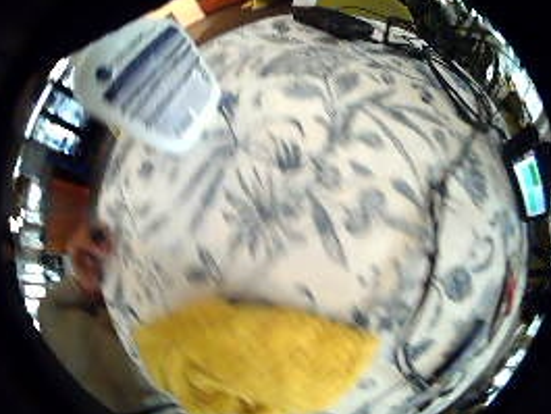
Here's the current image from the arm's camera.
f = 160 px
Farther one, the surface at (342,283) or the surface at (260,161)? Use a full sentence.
Between the surface at (260,161) and the surface at (342,283), the one that lies farther from the camera is the surface at (260,161).

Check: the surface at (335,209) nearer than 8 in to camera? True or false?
True.

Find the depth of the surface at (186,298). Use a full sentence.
From the lens, the surface at (186,298) is about 4.7 in away.

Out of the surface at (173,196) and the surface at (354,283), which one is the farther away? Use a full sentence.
Out of the surface at (173,196) and the surface at (354,283), the one further from the camera is the surface at (173,196).

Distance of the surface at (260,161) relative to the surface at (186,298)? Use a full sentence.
The straight-line distance between the surface at (186,298) and the surface at (260,161) is 5.7 in.

